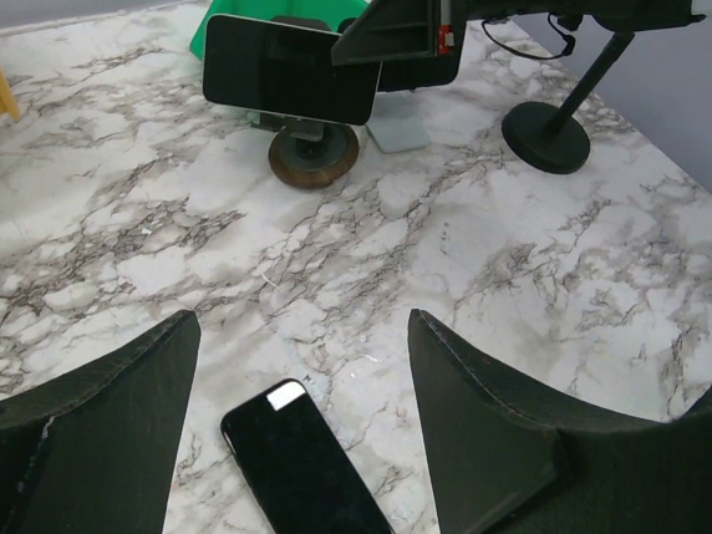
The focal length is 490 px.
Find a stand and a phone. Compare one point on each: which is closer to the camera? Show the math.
Stand: at (543, 135), depth: about 59.5 cm
Phone: at (316, 502), depth: about 34.5 cm
Compare the depths: 34.5 < 59.5
Closer: phone
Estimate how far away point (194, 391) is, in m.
0.376
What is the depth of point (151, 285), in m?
0.413
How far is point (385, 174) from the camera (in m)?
0.532
